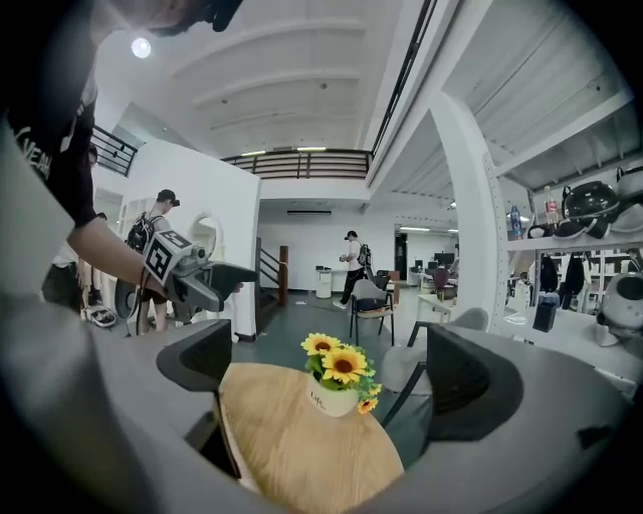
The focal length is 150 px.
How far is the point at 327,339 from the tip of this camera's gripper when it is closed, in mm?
305

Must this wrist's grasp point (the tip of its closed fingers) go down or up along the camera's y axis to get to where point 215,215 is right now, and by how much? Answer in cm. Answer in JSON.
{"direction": "up", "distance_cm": 50.3}

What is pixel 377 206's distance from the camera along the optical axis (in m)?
4.18

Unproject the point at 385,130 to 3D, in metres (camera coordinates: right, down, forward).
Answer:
(1.122, -2.270, 2.295)

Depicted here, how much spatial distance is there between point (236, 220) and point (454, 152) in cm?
215.0

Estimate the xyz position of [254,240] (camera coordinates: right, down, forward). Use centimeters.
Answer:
(-82.8, -13.2, 170.2)

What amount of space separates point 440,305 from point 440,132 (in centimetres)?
194.0

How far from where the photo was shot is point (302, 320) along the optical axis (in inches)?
95.31

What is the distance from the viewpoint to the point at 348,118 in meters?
4.17

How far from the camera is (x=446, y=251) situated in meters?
5.42

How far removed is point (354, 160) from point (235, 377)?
395.5 centimetres

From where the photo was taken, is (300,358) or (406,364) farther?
(300,358)

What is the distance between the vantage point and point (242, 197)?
165.4 centimetres

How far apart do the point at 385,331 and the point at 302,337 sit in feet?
3.88

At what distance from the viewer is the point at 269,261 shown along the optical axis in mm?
3564

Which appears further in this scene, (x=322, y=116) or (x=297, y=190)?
(x=322, y=116)

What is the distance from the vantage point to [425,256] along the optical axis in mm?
5439

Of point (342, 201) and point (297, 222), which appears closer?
point (342, 201)

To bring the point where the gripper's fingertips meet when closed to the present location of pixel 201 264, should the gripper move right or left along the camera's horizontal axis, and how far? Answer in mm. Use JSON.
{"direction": "left", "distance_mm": 230}

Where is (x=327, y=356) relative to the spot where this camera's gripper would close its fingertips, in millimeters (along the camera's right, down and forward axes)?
(11, 160, 167)

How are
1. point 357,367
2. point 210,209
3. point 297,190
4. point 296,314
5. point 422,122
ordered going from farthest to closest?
1. point 297,190
2. point 296,314
3. point 210,209
4. point 422,122
5. point 357,367

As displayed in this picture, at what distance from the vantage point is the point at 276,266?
3.39 meters

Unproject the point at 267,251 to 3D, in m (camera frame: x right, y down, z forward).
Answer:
(-1.614, -0.005, 4.151)

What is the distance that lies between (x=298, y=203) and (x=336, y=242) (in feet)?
4.83

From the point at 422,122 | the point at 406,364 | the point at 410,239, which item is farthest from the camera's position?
the point at 410,239

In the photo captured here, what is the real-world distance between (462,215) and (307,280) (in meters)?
3.76

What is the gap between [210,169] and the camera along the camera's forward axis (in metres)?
1.64
